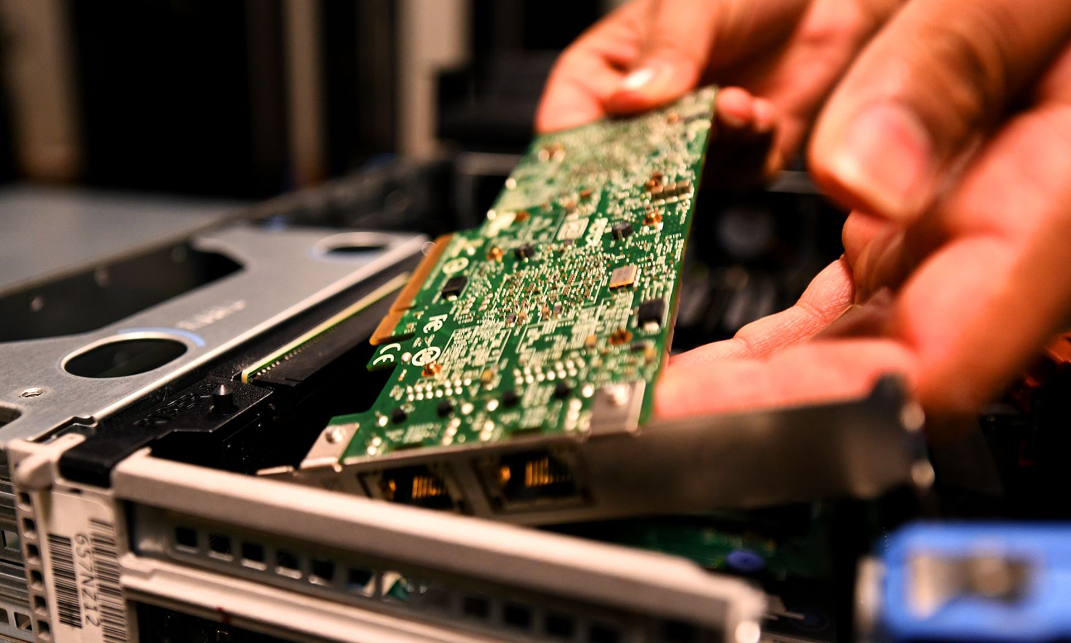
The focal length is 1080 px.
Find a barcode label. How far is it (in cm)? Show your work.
Position in the image: (64, 580)
Endpoints: (57, 535), (72, 626)
Span in the image = √((72 − 57)² + (626 − 535)²) = 92 px
True span ≈ 1.5 cm
Distance = focal length × true span / span in the image = 1080 × 1.5 / 92 = 17.6 cm
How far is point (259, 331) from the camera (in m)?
0.225
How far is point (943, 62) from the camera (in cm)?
15.7
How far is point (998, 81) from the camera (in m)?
0.159
